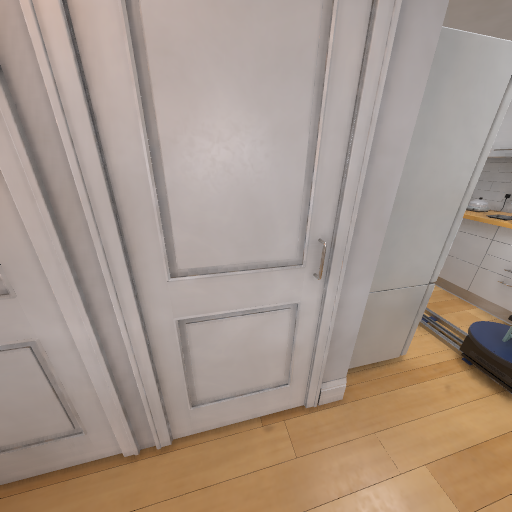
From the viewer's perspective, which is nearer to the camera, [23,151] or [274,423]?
[23,151]

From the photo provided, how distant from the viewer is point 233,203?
73.7 cm

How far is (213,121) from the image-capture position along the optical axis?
2.062 ft

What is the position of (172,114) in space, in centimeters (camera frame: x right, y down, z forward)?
(-23.2, -39.4, 59.8)

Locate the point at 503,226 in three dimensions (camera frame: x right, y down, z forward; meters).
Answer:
(2.248, -0.268, 1.953)

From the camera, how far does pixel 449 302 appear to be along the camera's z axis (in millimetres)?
2353

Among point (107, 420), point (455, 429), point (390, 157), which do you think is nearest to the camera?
point (390, 157)

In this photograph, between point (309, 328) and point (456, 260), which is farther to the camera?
point (456, 260)

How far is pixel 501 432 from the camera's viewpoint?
121.6 cm

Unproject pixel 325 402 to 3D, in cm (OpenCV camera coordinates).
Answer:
(43.2, 91.1, 133.7)

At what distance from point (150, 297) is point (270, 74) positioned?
820 millimetres

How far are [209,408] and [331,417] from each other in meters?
0.723

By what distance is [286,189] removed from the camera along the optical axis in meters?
0.763

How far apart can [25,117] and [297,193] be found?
764 millimetres

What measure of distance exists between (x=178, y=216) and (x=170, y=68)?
1.277ft

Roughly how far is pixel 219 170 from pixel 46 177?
0.464 meters

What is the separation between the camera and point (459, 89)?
0.909 meters

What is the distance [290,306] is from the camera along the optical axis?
3.268 ft

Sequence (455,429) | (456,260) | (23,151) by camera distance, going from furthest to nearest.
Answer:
(456,260) → (455,429) → (23,151)

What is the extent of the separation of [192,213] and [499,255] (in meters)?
2.831

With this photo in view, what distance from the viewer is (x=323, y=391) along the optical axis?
1283 millimetres

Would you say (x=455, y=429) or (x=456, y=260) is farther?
(x=456, y=260)

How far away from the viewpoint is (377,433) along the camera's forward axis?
120.1 cm
